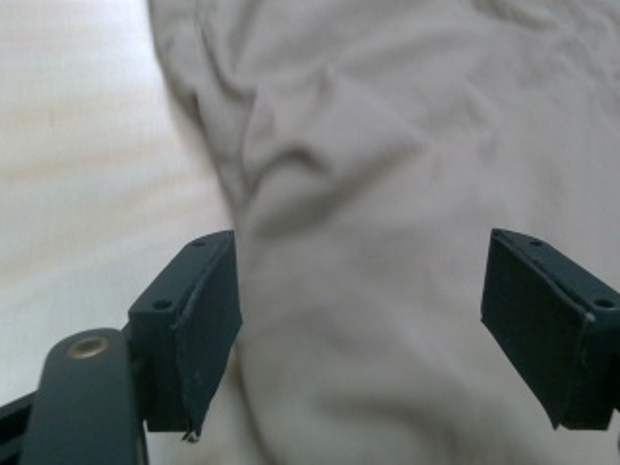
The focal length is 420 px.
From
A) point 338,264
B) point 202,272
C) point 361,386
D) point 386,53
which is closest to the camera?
point 202,272

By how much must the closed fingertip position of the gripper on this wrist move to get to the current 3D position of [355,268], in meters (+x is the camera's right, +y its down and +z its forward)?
(0.004, 0.006, 0.042)

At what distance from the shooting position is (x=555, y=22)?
0.29 m

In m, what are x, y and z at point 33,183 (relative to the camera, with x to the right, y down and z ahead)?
(-0.091, -0.016, 0.141)

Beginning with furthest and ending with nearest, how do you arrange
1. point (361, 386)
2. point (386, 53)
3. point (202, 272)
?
point (386, 53) > point (361, 386) > point (202, 272)

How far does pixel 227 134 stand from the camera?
0.563ft

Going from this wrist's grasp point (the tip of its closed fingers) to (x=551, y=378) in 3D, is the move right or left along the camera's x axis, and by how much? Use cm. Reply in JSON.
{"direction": "right", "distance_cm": 3.2}

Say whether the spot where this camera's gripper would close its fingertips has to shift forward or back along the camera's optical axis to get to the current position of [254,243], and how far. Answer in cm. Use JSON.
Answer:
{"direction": "forward", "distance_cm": 3.3}

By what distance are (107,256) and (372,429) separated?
95 millimetres

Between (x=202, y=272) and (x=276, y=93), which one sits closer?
(x=202, y=272)

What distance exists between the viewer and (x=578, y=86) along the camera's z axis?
26.2 centimetres

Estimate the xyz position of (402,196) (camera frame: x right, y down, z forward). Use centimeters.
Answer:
(3.9, -1.5, 17.9)

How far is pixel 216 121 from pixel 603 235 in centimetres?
19.2

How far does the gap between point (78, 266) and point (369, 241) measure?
0.10m

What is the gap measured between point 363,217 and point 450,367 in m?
0.07

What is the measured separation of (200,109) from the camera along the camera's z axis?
175 millimetres

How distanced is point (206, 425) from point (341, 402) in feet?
0.13

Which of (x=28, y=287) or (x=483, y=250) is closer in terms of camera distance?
(x=28, y=287)

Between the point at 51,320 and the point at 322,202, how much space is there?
0.322 ft

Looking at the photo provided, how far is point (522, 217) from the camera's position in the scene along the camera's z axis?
0.19 meters

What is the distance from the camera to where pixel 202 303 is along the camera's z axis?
0.08 meters

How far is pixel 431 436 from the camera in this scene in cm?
11.6

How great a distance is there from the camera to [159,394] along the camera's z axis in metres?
0.07

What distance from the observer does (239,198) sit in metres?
0.16

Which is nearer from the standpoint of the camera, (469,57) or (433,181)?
(433,181)

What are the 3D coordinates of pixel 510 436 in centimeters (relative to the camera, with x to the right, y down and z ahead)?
(5.9, 6.1, 12.2)

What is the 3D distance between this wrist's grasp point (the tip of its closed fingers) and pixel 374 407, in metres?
0.04
